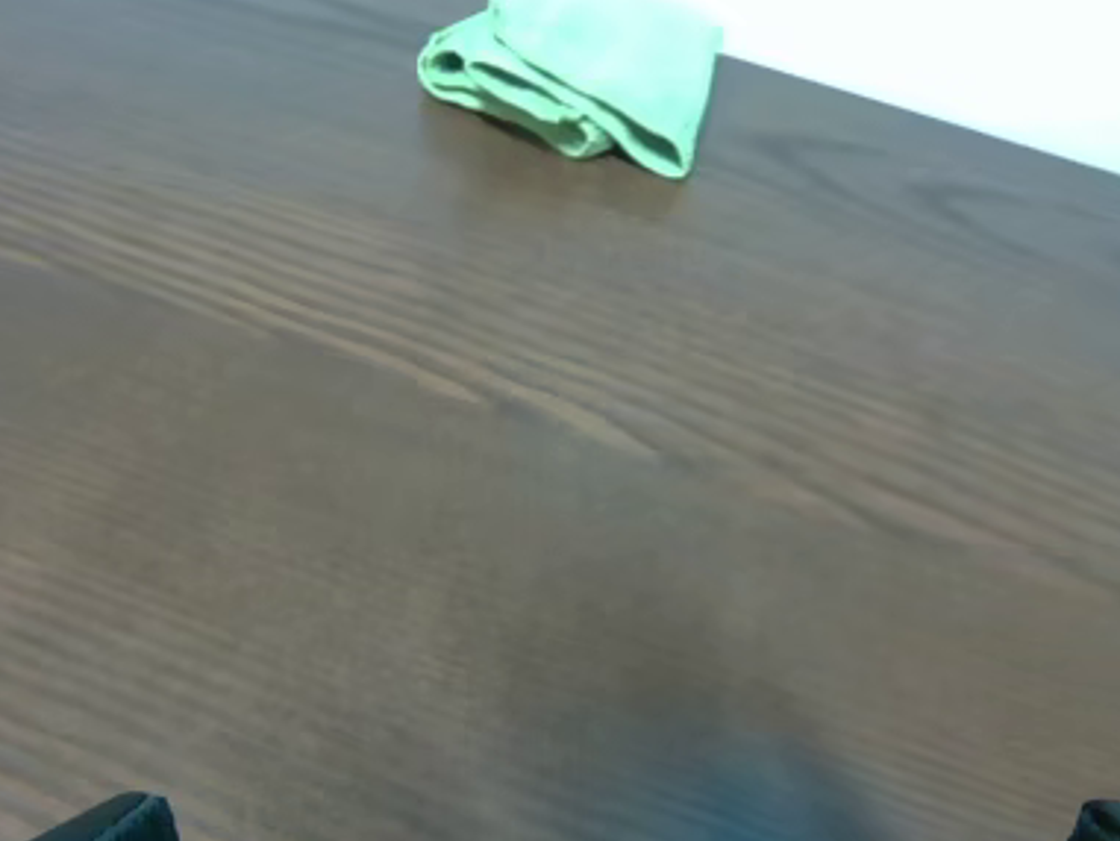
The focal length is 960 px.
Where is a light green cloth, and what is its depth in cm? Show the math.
Position in the image: (583, 63)
Edge pixels: (442, 32), (707, 98)
Size in the image = √((707 - 442)² + (98 - 32)²) = 273 px
True size ≈ 12.9 cm
Distance = focal length · true size / size in the image = 960 · 12.9 / 273 = 45.4 cm
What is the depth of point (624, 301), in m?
0.38
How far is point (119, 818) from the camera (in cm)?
8.6
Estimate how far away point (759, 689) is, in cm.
26.9
